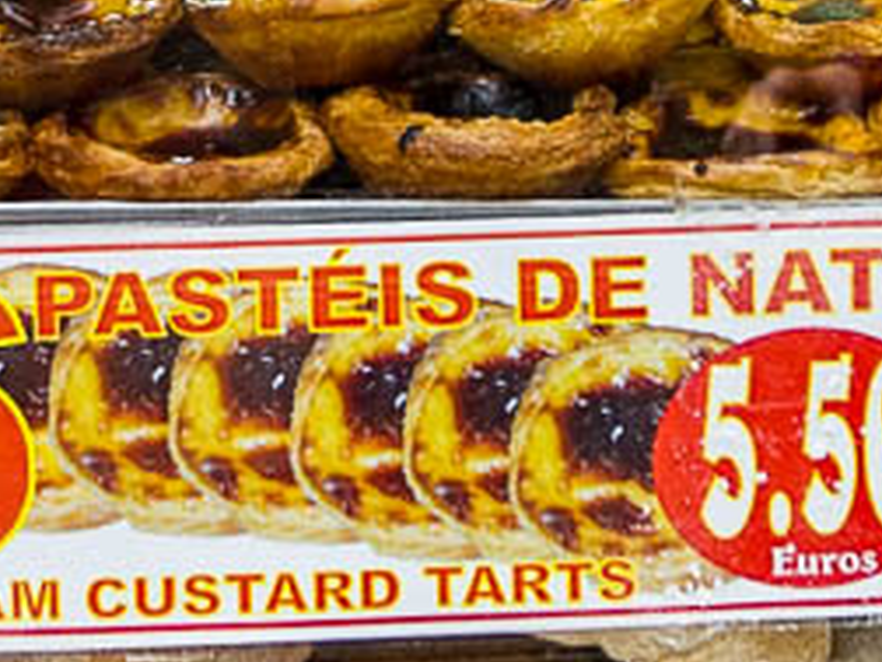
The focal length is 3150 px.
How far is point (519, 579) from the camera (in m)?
0.765
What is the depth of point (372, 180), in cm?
78.0
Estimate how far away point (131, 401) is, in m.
0.751
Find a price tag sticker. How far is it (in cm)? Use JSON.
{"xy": [390, 432], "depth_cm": 76.3}
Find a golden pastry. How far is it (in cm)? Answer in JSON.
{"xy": [474, 134], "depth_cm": 77.7}
